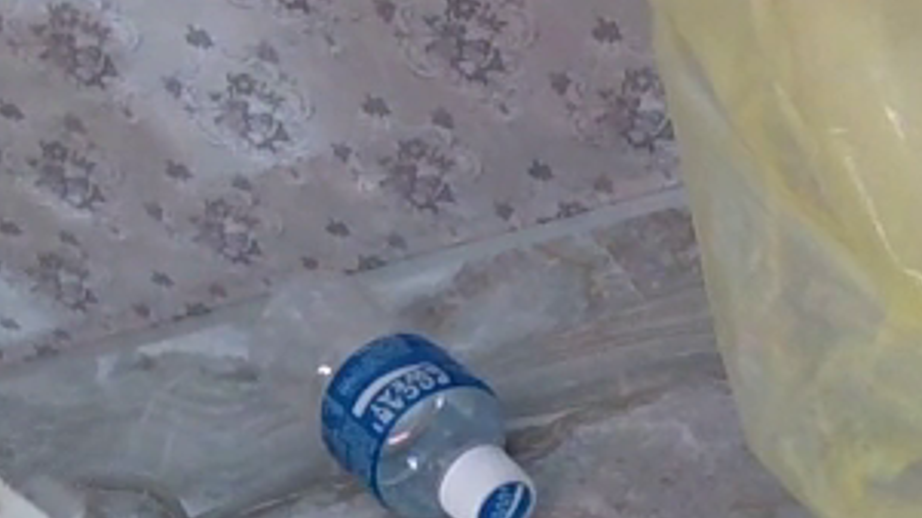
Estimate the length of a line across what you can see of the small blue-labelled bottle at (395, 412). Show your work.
Real size ~ 5.9 cm
Edge pixels: (347, 466), (448, 355)
Size in pixels = sqrt((448 - 347)**2 + (466 - 355)**2) = 150 px
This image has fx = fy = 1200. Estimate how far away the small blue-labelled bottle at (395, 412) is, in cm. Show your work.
Distance from the camera = focal length * real size / size in pixels = 1200 * 5.9 / 150 = 47.2 cm
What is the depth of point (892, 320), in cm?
16.9
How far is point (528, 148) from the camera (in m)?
0.58
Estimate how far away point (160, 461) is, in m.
0.60
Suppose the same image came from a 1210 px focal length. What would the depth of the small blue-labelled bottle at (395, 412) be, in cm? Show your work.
Distance from the camera = focal length * real size / size in pixels = 1210 * 5.9 / 150 = 47.6 cm
